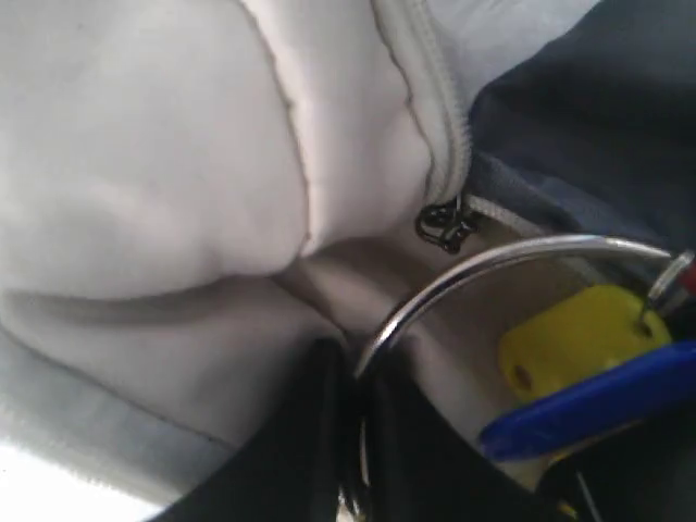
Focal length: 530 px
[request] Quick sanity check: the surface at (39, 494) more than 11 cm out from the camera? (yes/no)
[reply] yes
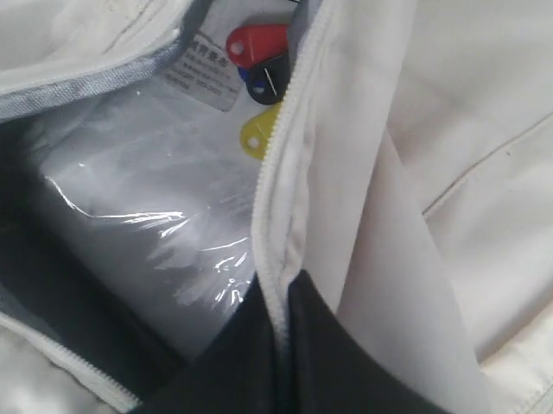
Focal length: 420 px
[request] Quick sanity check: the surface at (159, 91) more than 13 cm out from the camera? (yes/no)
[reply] yes
